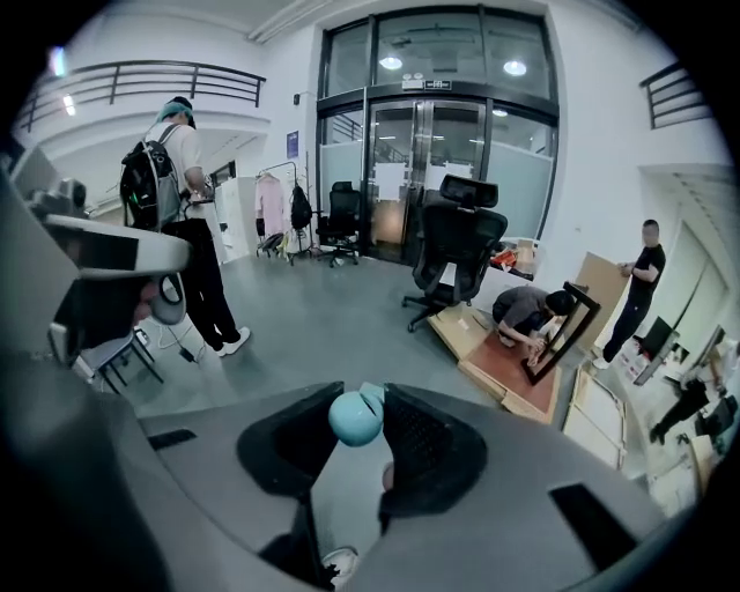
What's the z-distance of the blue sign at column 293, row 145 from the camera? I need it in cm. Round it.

roughly 207cm

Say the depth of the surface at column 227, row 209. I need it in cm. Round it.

roughly 287cm

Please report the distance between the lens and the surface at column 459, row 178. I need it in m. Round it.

roughly 0.74m

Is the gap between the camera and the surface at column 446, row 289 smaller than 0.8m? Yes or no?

no

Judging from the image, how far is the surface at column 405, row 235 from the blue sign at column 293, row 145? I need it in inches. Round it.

roughly 90in

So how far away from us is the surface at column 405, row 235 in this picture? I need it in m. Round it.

roughly 2.45m

